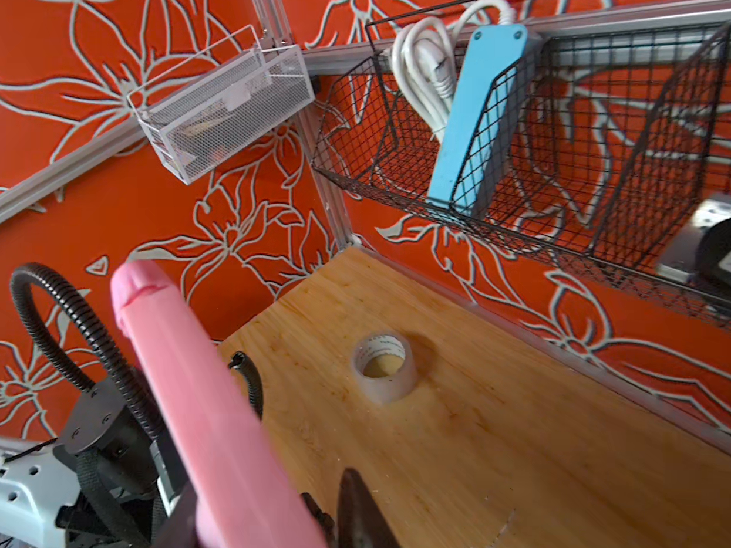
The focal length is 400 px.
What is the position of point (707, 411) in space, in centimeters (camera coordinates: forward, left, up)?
(53.1, -35.9, -14.0)

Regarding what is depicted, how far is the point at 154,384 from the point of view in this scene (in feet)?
0.233

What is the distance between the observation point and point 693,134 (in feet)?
1.200

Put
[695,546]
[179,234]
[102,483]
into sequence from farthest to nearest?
[179,234] → [695,546] → [102,483]

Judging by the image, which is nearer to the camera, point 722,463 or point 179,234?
point 722,463

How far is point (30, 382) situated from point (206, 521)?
2.714 ft

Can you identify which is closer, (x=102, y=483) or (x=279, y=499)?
(x=279, y=499)

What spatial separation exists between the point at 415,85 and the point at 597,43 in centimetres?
14.0

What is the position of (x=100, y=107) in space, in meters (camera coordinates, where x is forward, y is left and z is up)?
(0.557, 0.428, 0.254)

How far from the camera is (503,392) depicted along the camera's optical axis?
0.591 m

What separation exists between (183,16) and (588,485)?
2.679 ft

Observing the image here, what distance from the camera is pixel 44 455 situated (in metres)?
0.275

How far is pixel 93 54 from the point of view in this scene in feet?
1.737

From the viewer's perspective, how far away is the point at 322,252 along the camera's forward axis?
37.62 inches

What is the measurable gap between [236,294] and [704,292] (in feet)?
2.424

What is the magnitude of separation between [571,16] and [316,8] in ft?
1.268

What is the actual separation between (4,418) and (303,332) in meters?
0.579

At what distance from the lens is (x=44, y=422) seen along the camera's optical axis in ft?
2.140

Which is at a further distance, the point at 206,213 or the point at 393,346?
the point at 206,213

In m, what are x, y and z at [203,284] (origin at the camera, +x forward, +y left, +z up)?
(0.781, 0.345, -0.020)

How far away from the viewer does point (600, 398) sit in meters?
0.560

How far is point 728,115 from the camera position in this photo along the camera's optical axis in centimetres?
36.0

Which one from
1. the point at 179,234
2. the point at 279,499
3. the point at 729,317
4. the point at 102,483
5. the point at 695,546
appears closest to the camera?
the point at 279,499
